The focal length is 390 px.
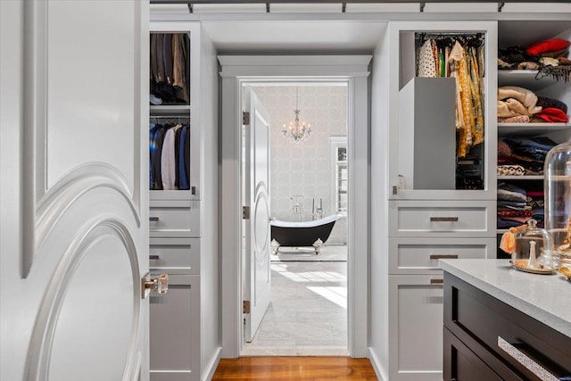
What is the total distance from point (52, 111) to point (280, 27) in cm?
200

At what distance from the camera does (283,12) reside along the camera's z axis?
229cm

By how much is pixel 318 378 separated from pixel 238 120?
72.3 inches

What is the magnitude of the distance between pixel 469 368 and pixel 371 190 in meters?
1.60

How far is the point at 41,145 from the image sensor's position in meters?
0.58

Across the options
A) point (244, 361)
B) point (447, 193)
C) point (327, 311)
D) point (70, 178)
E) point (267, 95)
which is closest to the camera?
point (70, 178)

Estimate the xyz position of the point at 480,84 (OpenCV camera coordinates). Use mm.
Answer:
(1146, -624, 2307)

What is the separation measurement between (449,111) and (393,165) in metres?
0.46

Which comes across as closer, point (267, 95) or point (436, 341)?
point (436, 341)

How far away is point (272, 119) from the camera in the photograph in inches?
328

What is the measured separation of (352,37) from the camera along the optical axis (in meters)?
2.53

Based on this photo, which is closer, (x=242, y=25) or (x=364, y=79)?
(x=242, y=25)

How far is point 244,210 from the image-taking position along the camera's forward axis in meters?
3.01

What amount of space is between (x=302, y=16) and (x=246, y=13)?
32 cm

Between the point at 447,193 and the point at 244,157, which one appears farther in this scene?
the point at 244,157

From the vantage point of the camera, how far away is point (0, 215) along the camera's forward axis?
49cm

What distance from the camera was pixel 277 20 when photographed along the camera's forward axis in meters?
2.29

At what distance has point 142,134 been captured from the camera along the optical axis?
105 cm

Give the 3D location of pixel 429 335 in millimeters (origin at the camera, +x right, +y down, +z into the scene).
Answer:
(856, 858, 2330)

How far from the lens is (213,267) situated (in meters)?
2.68

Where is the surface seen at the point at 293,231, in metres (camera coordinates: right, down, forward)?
(0.14, 0.74, 7.07)

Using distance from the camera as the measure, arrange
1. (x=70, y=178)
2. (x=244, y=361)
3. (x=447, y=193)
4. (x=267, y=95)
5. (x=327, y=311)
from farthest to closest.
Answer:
(x=267, y=95), (x=327, y=311), (x=244, y=361), (x=447, y=193), (x=70, y=178)

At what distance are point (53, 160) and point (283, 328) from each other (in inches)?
122
